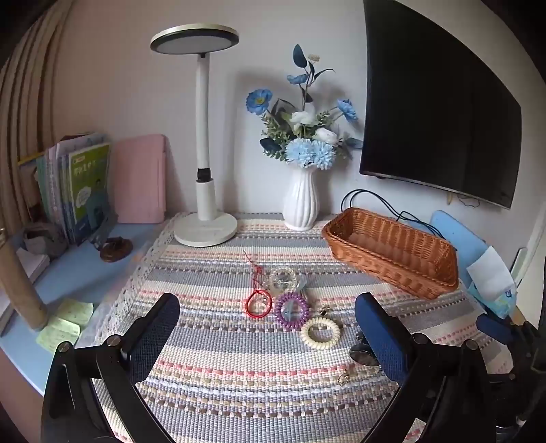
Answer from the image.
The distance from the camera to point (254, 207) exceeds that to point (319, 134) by 19.3 cm.
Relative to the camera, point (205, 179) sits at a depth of 47.8 cm.
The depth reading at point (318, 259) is 42.6 cm.
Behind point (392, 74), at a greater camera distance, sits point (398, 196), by 26.4 cm.
